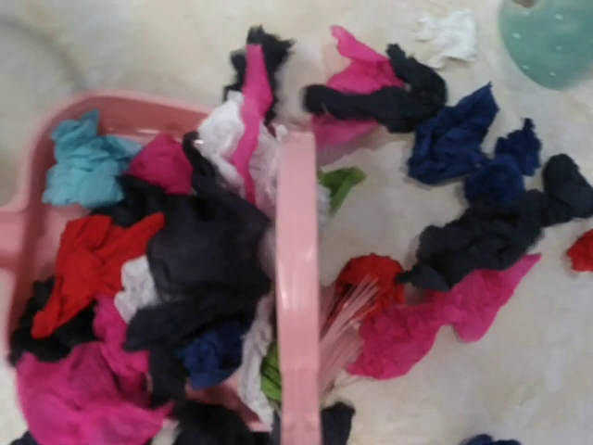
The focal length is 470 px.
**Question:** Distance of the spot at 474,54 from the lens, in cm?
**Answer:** The spot at 474,54 sits about 26.0 centimeters away.

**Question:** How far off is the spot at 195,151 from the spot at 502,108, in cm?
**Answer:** 18.1 centimeters

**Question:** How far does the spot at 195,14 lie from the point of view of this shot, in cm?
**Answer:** Maybe 23.2 centimeters.

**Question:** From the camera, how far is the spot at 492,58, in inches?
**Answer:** That's 10.3 inches.

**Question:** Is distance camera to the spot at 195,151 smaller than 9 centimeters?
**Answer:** No

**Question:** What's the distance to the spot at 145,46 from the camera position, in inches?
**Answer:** The camera is 8.9 inches from the spot at 145,46.

